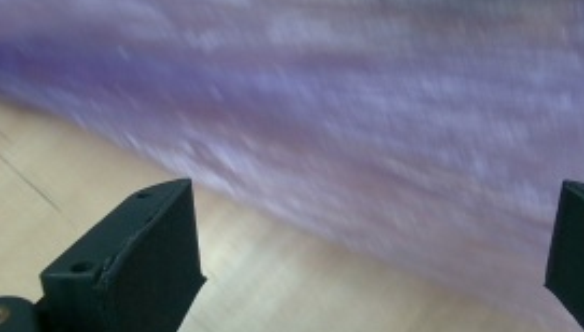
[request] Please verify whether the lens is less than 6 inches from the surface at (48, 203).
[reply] No
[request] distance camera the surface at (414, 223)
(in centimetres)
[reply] Roughly 16.6 centimetres from the viewpoint.
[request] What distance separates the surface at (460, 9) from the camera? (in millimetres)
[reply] 225 millimetres or so.
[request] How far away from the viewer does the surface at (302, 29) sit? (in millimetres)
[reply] Estimated at 240 millimetres.
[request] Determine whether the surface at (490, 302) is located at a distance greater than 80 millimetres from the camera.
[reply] Yes
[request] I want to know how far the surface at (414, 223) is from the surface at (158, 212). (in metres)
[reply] It comes to 0.105 metres.
